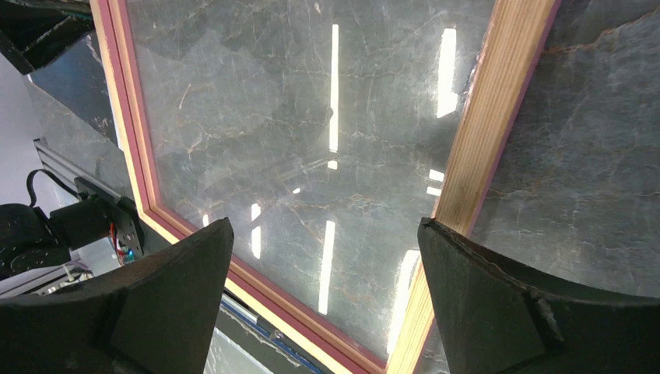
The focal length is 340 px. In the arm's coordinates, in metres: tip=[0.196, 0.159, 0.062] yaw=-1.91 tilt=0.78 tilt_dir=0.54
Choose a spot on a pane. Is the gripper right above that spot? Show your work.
Pane: pixel (306, 93)
Where the gripper would land: (384, 186)
Gap right in the picture ≈ -0.054 m
Gap up in the picture ≈ 0.046 m
Picture right, in the arm's axes = (cos(yaw), sin(yaw)) = (cos(-1.91), sin(-1.91)) = (-0.333, -0.943)
Picture up, in the arm's axes = (-sin(yaw), cos(yaw)) = (0.943, -0.333)
Move = gap right × picture right + gap up × picture up = -0.054 × (-0.333, -0.943) + 0.046 × (0.943, -0.333) = (0.061, 0.036) m
Target = tip + move = (0.196, 0.159) + (0.061, 0.036) = (0.257, 0.195) m
Distance to move = √(0.061² + 0.036²) = 0.071 m
Lined up (within 0.02 m)? 0.071 ≥ 0.02, so no
